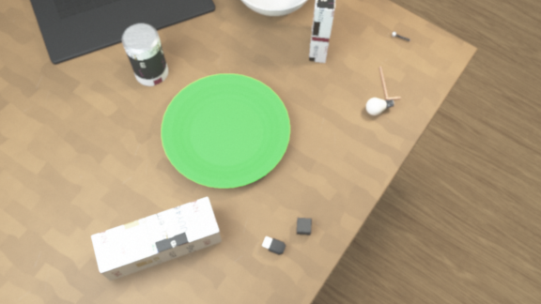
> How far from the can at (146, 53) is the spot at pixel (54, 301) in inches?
17.9
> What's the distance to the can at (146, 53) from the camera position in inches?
39.4
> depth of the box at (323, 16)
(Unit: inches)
39.2
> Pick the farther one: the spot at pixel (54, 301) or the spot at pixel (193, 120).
spot at pixel (193, 120)
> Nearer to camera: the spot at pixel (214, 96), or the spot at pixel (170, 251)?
spot at pixel (170, 251)
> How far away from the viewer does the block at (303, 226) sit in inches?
37.9
